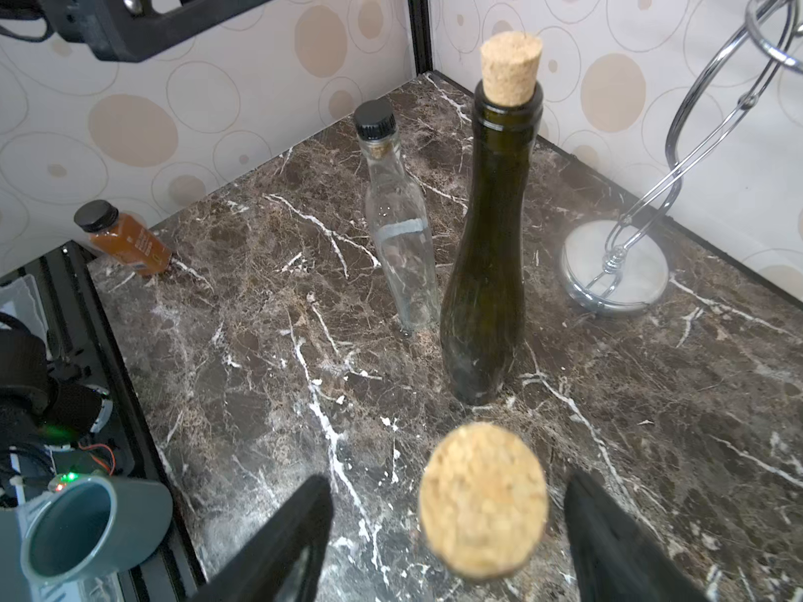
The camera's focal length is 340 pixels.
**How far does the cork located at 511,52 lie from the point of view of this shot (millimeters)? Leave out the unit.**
118

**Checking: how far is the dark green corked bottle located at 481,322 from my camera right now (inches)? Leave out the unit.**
9.3

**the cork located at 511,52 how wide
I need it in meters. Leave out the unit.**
0.020

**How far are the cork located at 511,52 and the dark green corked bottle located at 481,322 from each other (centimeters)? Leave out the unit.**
15.2

